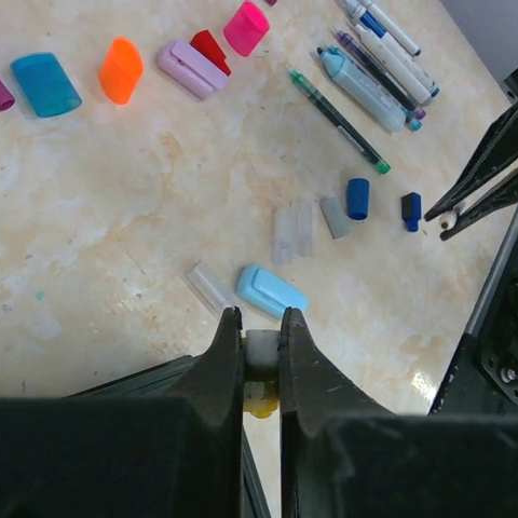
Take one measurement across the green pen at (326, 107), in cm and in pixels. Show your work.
Physical span ~ 11.6 cm
Opposite edges: (291, 71), (388, 172)
Apparent span = sqrt((388 - 291)**2 + (172 - 71)**2) = 140 px
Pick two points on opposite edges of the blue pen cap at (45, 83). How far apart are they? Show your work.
Physical span ~ 2.5 cm
Opposite edges: (25, 96), (64, 73)
Apparent span = sqrt((64 - 25)**2 + (96 - 73)**2) = 45 px
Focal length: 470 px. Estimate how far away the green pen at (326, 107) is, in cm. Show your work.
Distance = focal length * physical span / apparent span = 470 * 11.6 / 140 = 38.9 cm
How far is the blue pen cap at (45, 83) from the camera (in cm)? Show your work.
Distance = focal length * physical span / apparent span = 470 * 2.5 / 45 = 26.1 cm
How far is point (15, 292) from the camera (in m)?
0.232
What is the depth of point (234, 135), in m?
0.332
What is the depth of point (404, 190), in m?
0.419
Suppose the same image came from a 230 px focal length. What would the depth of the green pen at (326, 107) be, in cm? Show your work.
Distance = focal length * physical span / apparent span = 230 * 11.6 / 140 = 19.1 cm
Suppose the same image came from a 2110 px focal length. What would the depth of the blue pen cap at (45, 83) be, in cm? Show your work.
Distance = focal length * physical span / apparent span = 2110 * 2.5 / 45 = 117.2 cm
